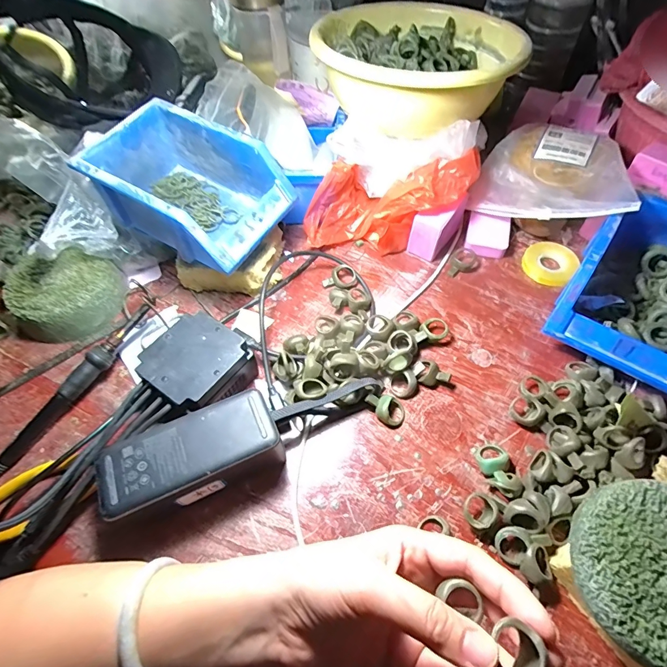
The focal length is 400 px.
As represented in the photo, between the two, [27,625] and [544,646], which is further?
[27,625]

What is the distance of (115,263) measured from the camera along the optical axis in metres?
0.437

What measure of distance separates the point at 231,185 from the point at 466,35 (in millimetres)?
353

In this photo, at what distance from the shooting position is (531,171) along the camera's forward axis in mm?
471

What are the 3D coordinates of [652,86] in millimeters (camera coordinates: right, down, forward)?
(341, -264, 427)

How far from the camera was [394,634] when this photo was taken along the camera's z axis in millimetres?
220

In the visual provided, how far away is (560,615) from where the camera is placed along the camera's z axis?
27.2 centimetres

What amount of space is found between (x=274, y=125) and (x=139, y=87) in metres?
0.318

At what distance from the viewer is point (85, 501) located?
31.9cm

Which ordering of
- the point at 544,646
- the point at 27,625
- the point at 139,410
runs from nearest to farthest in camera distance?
the point at 544,646
the point at 27,625
the point at 139,410

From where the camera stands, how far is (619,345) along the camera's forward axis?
350mm

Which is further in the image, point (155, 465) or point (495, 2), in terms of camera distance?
point (495, 2)

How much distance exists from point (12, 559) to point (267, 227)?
1.103 ft

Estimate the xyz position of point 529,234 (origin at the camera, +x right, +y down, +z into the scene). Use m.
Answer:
(0.237, -0.120, 0.482)

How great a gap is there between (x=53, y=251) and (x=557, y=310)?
0.461 meters

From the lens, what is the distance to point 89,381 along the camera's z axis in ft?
1.194

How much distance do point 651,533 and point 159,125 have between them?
55.9cm

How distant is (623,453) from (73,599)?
38.7 centimetres

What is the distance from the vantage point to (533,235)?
48.2cm

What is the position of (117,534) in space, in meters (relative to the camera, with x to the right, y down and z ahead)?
(-0.166, 0.155, 0.307)

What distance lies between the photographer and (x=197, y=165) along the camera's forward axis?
46.9cm

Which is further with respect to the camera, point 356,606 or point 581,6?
point 581,6

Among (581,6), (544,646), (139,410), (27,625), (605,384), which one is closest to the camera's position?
(544,646)
